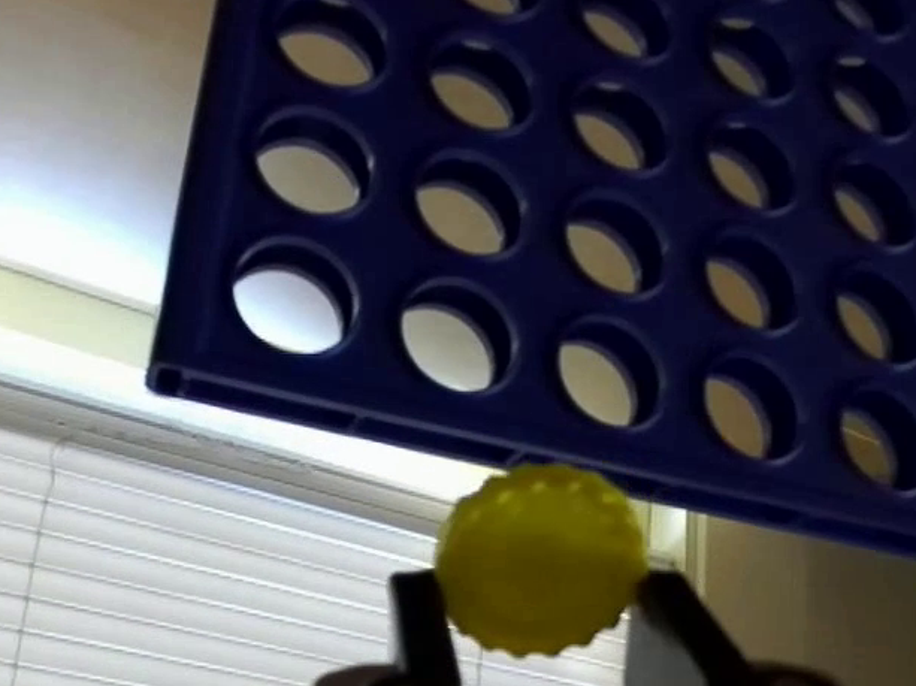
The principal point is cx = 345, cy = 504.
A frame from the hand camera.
Prompt: Report x, y, z in mm for the yellow disc, relative to the camera, with axes x right, y down, z forward.
Response: 28, 5, 159

